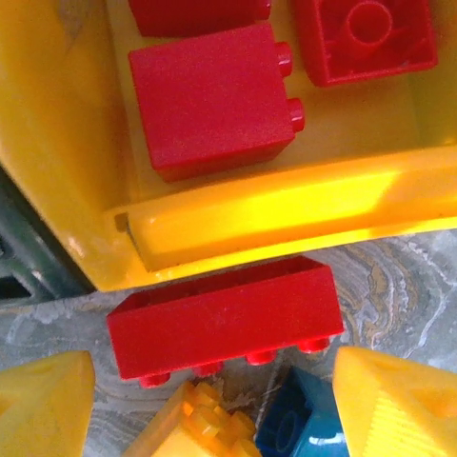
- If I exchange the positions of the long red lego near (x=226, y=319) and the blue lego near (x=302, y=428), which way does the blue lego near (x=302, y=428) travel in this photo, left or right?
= left
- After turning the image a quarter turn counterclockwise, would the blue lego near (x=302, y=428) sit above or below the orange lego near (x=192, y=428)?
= above
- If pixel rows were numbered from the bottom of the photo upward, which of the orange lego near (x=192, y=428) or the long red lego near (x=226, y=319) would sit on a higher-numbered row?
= the long red lego
